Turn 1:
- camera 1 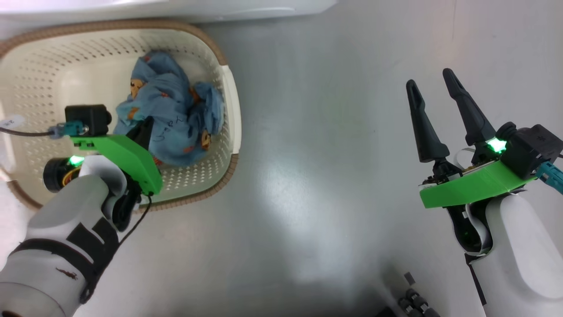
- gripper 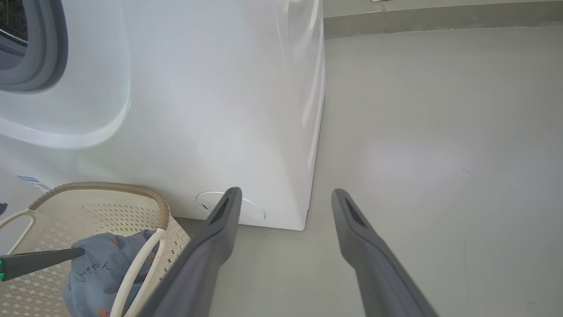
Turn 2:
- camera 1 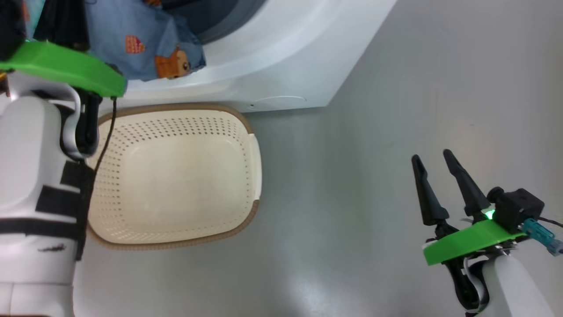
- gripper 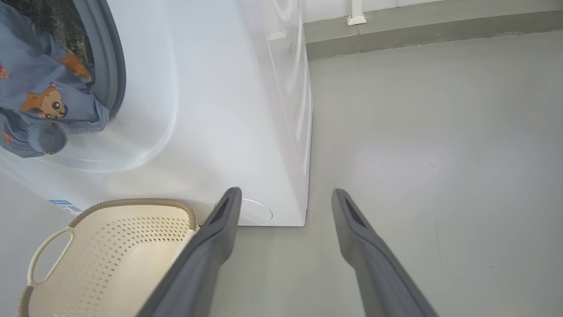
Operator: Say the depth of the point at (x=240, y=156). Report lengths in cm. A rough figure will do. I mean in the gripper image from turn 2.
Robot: 30 centimetres.
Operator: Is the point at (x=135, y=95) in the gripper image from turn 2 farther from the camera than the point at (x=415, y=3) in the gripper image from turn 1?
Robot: No.
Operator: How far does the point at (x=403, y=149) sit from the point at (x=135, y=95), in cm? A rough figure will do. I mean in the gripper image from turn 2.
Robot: 54 centimetres.
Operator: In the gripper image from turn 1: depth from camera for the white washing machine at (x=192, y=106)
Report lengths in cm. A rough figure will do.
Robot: 19 centimetres.
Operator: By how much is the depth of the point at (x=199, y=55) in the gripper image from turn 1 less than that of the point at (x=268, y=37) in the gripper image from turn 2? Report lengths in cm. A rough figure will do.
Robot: 9 centimetres.
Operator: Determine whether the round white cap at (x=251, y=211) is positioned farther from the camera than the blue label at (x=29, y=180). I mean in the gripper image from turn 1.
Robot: No.
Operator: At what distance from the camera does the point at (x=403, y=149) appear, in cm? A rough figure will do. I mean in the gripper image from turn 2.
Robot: 54 centimetres.
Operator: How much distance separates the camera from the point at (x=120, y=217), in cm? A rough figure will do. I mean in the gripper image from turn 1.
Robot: 41 centimetres.
